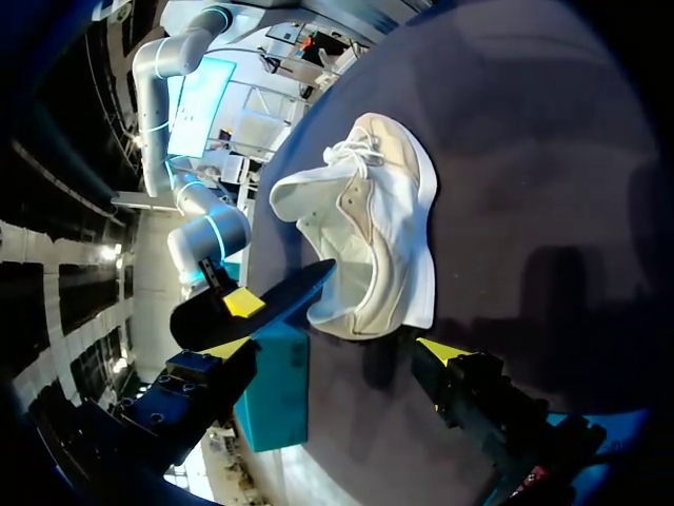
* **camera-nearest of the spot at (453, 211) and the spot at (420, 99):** spot at (453, 211)
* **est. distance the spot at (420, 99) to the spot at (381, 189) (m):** 0.183
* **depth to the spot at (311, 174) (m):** 0.176
